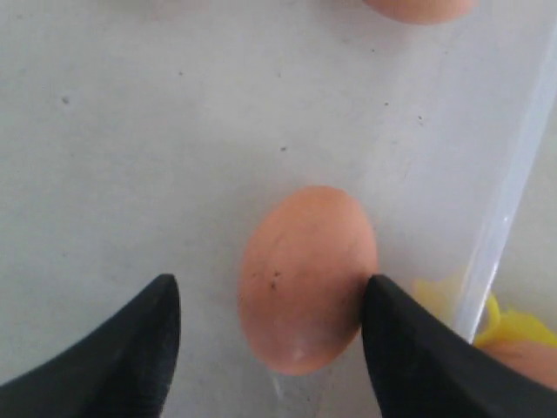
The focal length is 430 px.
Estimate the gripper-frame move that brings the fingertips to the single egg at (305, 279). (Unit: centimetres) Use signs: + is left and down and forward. [-0.8, -0.8, 0.0]
